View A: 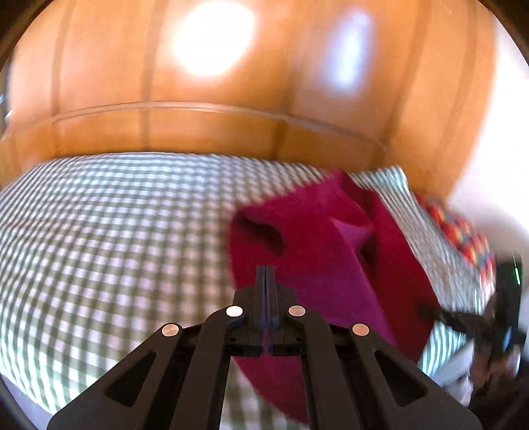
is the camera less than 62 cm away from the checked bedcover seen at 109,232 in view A yep
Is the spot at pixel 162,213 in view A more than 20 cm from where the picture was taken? yep
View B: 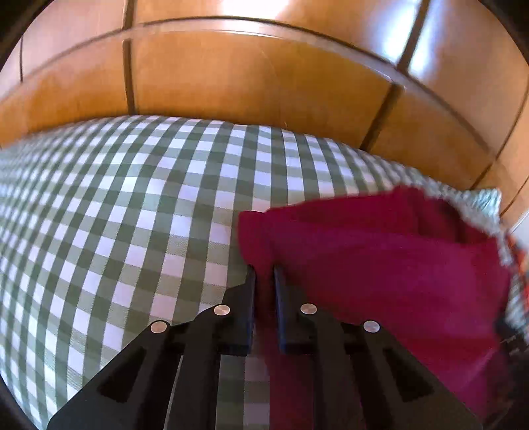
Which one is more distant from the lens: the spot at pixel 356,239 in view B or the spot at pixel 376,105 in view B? the spot at pixel 376,105 in view B
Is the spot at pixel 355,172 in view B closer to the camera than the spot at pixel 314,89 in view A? yep
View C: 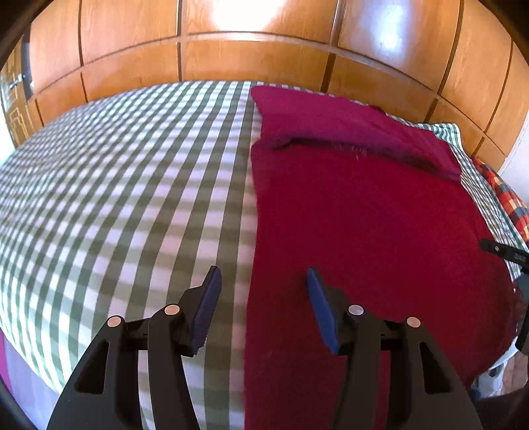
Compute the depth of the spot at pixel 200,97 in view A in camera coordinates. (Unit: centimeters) 48.6 cm
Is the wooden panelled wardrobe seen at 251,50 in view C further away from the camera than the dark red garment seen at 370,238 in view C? yep
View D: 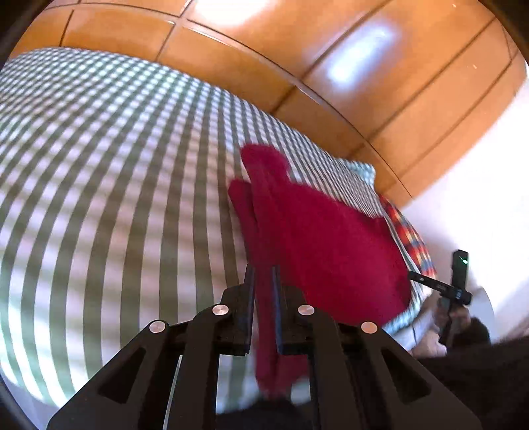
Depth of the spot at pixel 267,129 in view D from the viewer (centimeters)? 42.7 cm
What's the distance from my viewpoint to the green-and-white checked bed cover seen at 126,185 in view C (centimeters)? 18.1 cm
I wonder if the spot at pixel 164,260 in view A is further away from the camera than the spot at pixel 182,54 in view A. nope
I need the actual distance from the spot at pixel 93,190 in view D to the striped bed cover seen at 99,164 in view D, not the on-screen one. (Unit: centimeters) 3.6 cm
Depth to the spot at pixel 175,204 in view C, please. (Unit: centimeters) 16.9 cm
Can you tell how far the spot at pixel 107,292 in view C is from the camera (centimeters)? 11.1 cm
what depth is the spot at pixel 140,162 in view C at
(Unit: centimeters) 20.5 cm
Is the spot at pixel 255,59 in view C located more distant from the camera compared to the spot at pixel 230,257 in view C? yep
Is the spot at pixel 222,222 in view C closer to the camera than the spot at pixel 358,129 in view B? yep
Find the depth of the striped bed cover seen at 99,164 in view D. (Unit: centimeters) 15.1 cm
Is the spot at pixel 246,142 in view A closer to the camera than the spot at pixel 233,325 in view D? nope
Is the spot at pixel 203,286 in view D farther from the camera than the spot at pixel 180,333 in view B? yep
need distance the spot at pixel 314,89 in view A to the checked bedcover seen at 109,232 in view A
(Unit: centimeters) 63.8 cm
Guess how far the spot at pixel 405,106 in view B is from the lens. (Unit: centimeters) 21.1 cm
